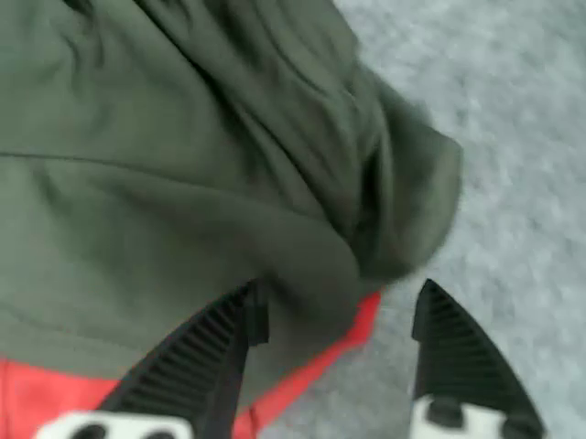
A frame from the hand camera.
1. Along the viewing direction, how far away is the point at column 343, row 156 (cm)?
I'd estimate 14 centimeters.
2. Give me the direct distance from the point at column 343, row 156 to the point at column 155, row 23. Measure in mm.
approx 81 millimeters
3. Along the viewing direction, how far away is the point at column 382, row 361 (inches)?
The depth is 7 inches.
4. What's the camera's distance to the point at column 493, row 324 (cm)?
Its depth is about 16 centimeters.
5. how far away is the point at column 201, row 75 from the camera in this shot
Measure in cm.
I'd estimate 15 centimeters.
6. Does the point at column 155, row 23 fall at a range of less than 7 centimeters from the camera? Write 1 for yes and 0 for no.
0
